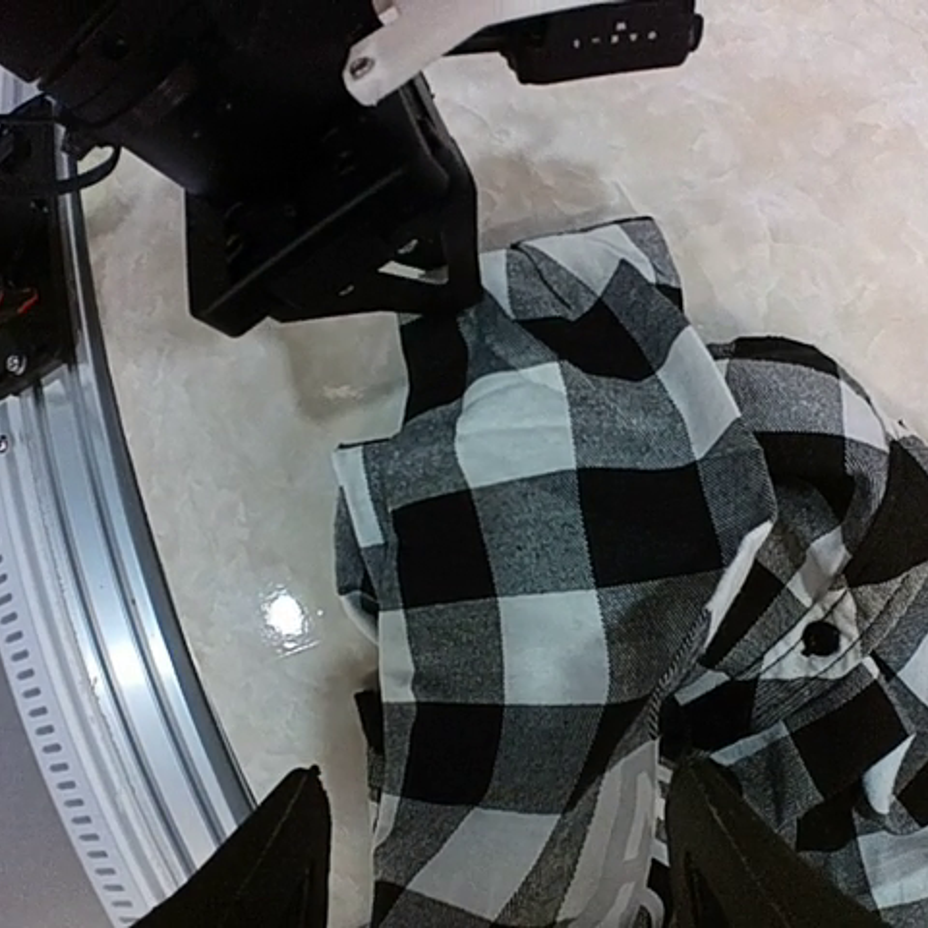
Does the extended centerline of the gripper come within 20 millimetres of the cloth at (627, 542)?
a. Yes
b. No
b

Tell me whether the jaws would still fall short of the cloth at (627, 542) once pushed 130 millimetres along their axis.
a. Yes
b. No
b

